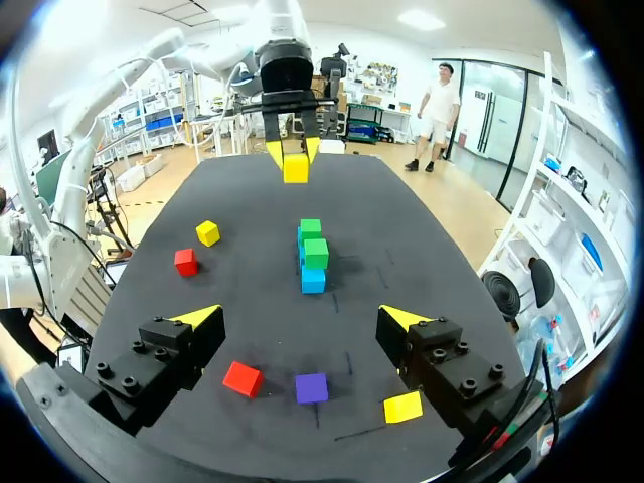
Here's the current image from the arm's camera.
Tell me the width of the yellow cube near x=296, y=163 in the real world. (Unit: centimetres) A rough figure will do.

Approximately 3 centimetres.

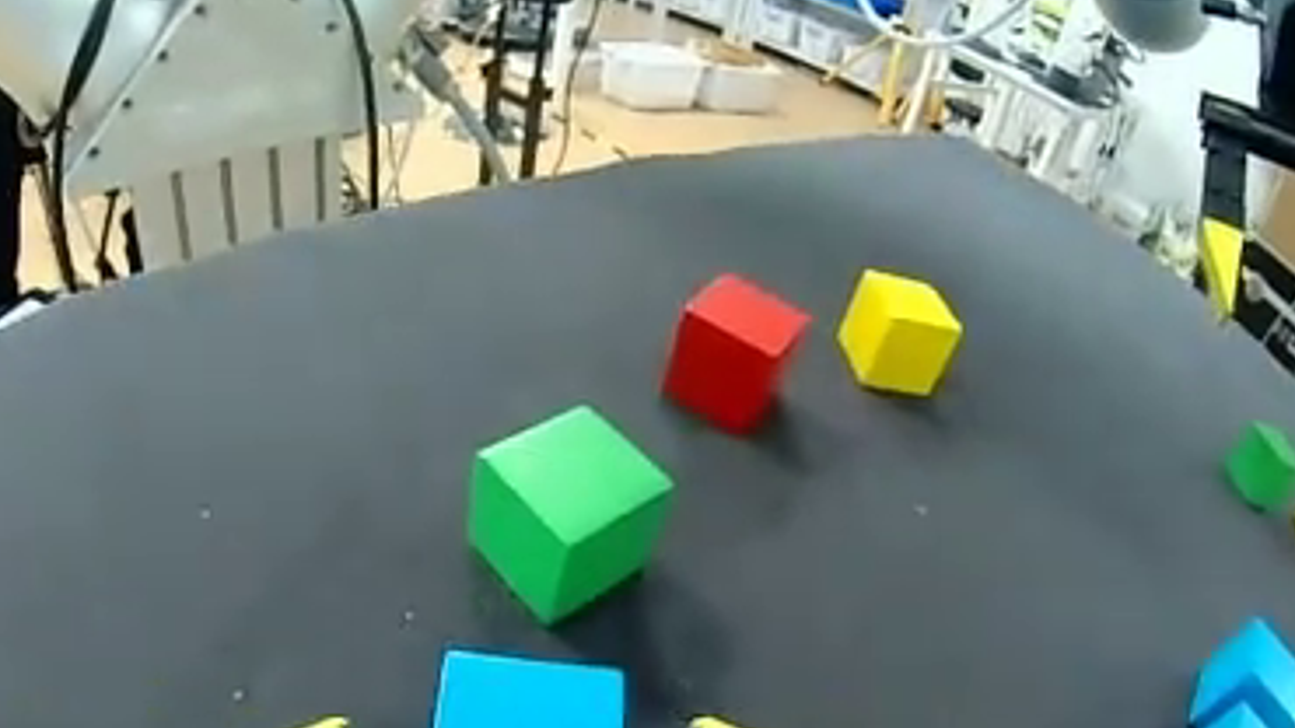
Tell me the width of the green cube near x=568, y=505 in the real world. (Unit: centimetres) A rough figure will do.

Approximately 4 centimetres.

